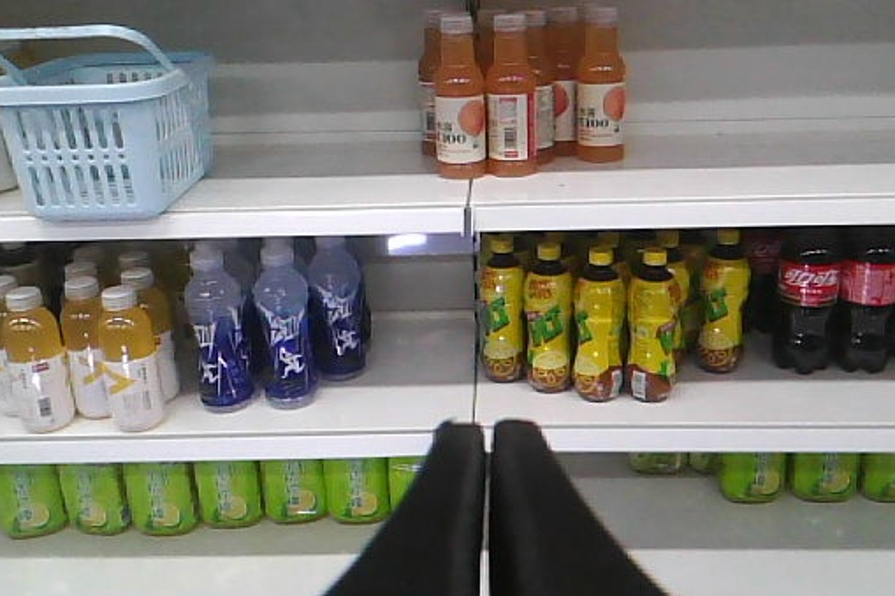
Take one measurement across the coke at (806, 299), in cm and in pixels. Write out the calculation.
True size ≈ 7.1 cm
Opposite edges: (779, 297), (835, 302)
Size in pixels = √((835 − 779)² + (302 − 297)²) = 56 px
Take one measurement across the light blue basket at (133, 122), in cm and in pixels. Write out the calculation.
True size ≈ 24.0 cm
Opposite edges: (0, 122), (208, 122)
Size in pixels = 208 − 0 = 208 px
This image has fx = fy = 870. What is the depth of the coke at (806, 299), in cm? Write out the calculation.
Depth = focal length × true size ÷ size in pixels = 870 × 7.1 ÷ 56 = 110.3 cm
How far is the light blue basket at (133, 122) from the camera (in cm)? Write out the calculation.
Depth = focal length × true size ÷ size in pixels = 870 × 24.0 ÷ 208 = 100.4 cm
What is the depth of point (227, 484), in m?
1.297
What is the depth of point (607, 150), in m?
1.149
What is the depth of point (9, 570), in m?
1.245
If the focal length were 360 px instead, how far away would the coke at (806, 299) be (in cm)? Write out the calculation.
Depth = focal length × true size ÷ size in pixels = 360 × 7.1 ÷ 56 = 45.6 cm
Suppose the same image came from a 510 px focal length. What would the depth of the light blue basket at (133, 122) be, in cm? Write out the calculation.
Depth = focal length × true size ÷ size in pixels = 510 × 24.0 ÷ 208 = 58.8 cm
